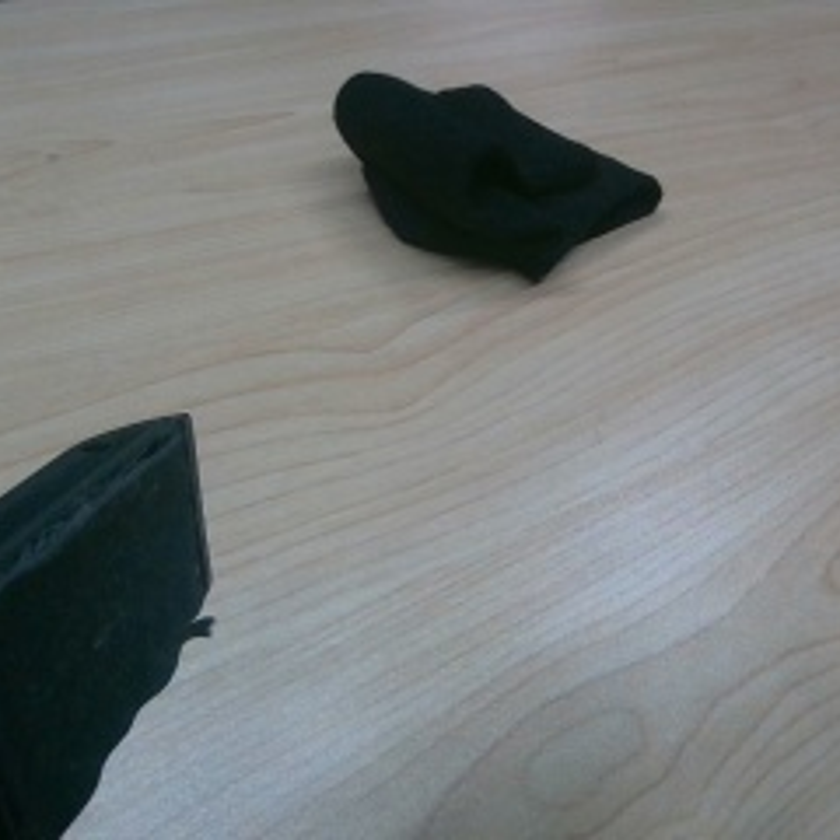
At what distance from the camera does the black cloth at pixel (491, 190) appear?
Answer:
About 23.1cm
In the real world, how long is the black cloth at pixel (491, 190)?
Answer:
About 9.5cm
